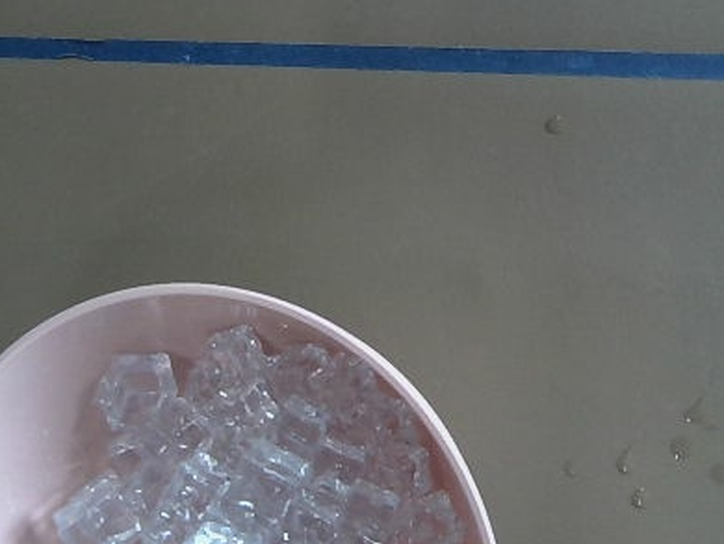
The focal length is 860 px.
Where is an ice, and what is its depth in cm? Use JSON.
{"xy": [138, 381], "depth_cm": 33.6}
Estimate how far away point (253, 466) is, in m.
0.319
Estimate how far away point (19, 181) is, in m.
0.395
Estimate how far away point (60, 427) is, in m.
0.334
